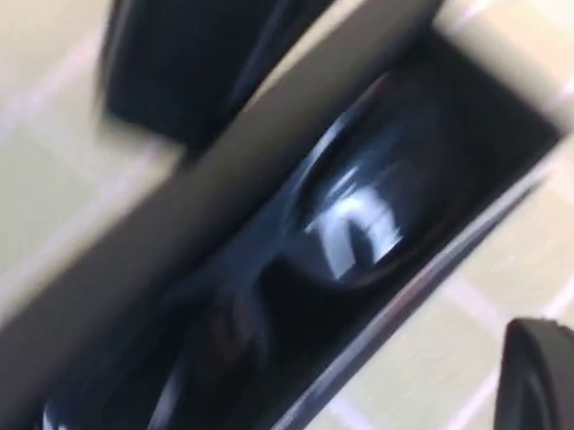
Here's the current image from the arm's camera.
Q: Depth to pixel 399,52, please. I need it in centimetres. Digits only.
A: 22.7
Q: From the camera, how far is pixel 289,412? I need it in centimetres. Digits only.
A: 20.1
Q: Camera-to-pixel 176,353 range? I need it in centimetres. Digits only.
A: 20.1
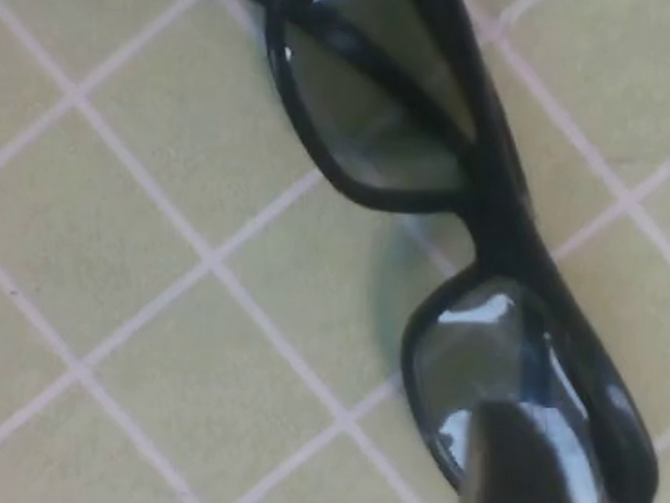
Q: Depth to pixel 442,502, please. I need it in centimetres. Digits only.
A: 25.2
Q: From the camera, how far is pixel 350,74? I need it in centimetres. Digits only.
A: 24.0
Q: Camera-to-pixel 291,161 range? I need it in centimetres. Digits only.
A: 24.5
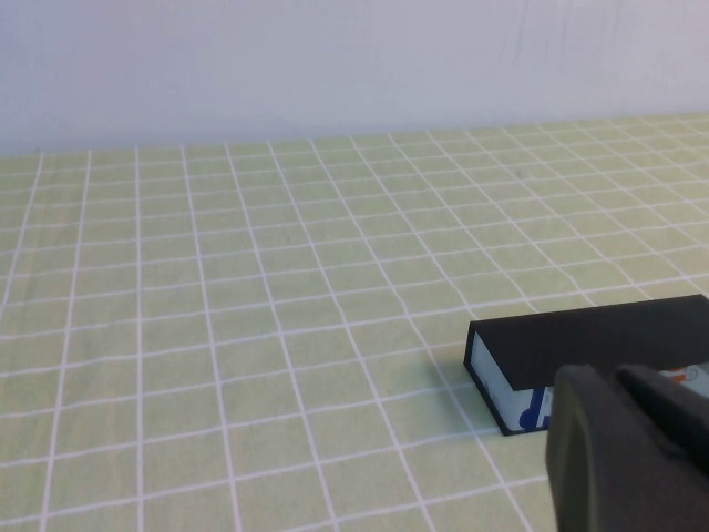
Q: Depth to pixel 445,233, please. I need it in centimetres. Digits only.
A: 62.4
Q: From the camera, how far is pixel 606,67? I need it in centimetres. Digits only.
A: 84.6
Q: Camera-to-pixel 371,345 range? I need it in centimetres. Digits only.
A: 48.1
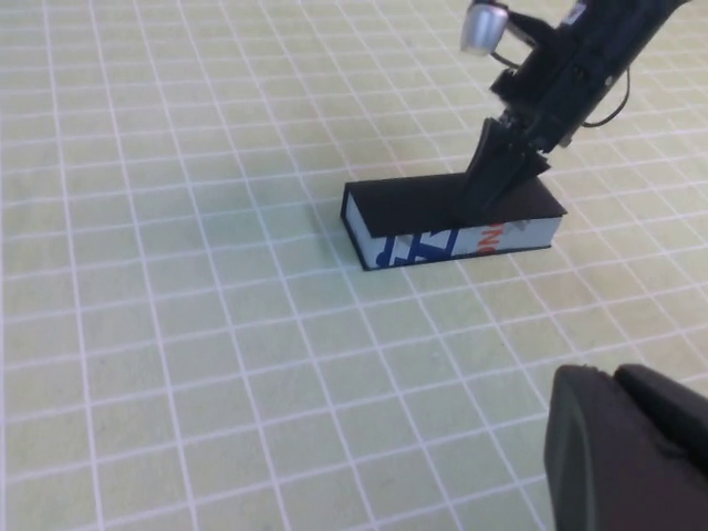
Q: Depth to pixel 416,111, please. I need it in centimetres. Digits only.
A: 70.7
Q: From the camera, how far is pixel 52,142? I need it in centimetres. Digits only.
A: 59.4
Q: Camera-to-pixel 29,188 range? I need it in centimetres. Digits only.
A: 54.9
